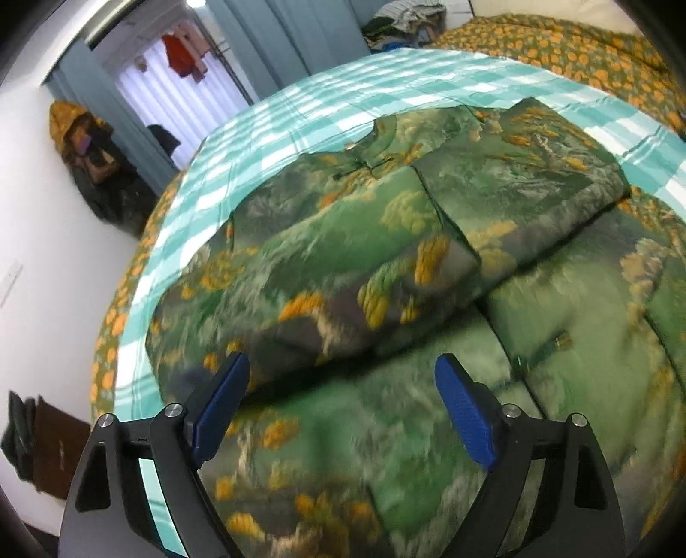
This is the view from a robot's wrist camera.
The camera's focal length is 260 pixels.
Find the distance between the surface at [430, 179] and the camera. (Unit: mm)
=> 235 mm.
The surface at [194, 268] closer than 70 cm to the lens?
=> Yes.
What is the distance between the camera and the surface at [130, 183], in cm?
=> 151.6 cm.
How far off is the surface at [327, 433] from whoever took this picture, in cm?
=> 14.9 cm.
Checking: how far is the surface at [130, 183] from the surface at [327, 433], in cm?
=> 233.0 cm.
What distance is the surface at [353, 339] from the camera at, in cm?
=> 15.7 cm.
